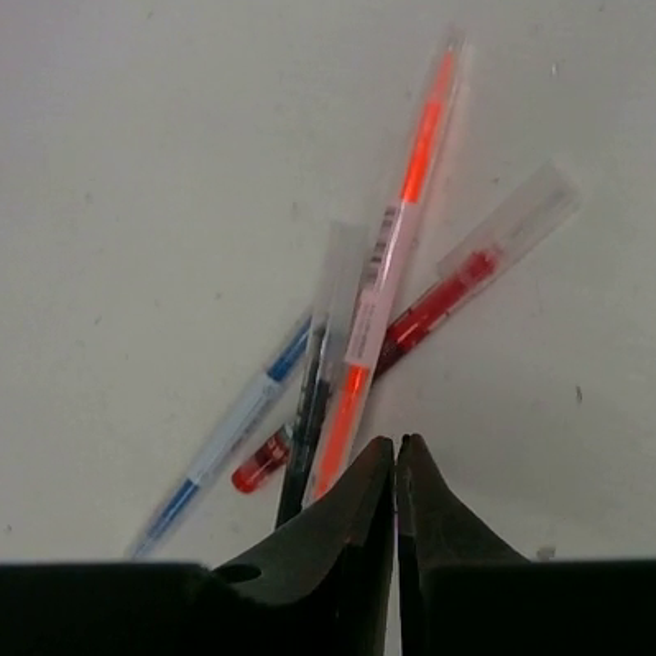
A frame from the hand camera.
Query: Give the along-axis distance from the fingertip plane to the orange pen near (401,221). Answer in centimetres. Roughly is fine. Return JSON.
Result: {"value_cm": 7}
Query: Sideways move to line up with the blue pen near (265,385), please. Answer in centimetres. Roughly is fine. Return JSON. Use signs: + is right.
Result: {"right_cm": -4}
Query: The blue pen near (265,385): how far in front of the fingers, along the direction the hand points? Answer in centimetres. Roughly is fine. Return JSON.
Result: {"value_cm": 5}
